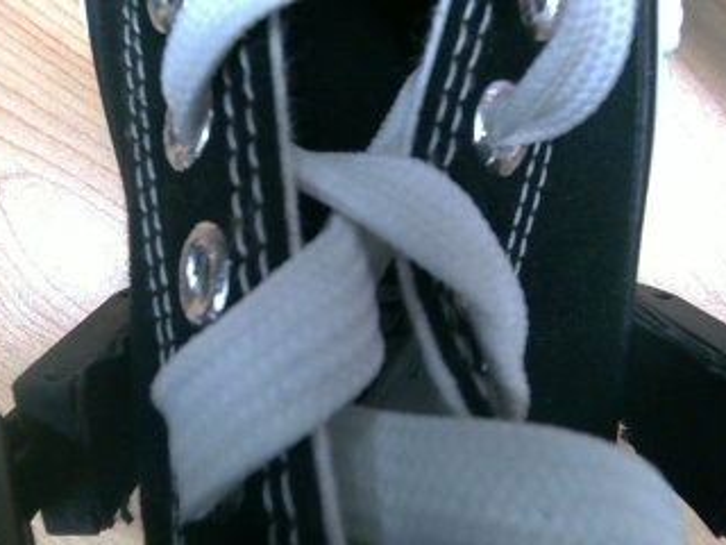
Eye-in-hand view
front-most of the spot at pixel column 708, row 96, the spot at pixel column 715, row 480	the spot at pixel column 715, row 480
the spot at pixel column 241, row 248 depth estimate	49 millimetres
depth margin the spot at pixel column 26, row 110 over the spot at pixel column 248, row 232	58 millimetres
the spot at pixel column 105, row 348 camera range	67 millimetres
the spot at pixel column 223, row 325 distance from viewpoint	49 millimetres
